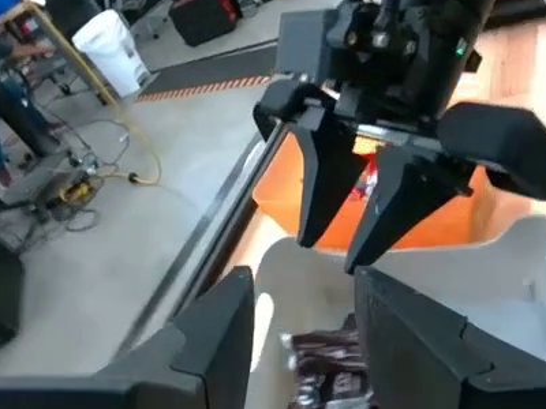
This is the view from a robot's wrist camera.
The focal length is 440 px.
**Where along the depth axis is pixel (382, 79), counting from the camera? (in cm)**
22.7 cm

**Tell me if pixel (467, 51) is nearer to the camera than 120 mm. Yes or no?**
No

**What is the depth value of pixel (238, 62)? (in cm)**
347.2 cm

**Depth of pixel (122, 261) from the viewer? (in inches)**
86.1 in

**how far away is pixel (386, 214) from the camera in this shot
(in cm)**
23.3 cm

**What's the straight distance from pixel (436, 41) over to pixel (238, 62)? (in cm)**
341.9 cm

